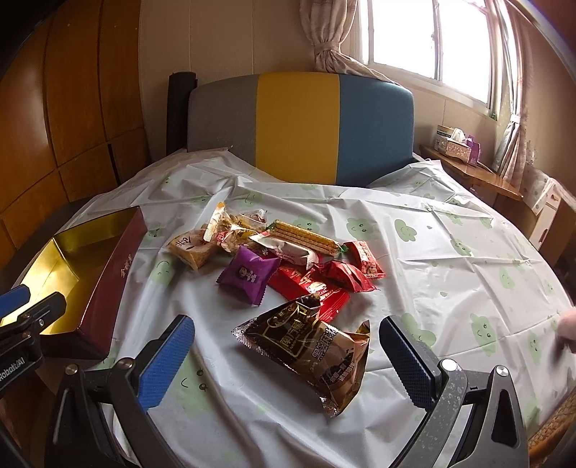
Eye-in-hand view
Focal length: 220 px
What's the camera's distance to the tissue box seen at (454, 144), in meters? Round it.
It's roughly 0.82 meters from the lens.
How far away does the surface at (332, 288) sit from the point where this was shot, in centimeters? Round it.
The surface at (332, 288) sits about 24 centimeters away.
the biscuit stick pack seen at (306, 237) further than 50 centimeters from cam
nope
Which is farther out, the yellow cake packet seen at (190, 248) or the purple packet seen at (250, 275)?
Probably the yellow cake packet.
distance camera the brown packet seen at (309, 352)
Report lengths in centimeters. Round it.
Close to 17 centimeters.
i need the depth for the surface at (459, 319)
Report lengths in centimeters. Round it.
Approximately 21 centimeters.
